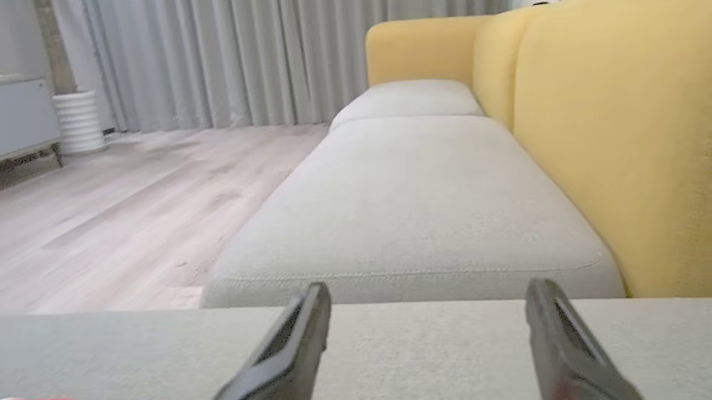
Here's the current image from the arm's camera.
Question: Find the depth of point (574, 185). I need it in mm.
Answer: approximately 858 millimeters

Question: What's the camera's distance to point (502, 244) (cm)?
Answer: approximately 61.7 centimeters

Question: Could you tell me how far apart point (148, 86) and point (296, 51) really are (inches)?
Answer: approximately 45.4 inches

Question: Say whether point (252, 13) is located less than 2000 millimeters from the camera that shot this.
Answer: no

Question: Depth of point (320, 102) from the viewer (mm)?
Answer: approximately 3841 millimeters

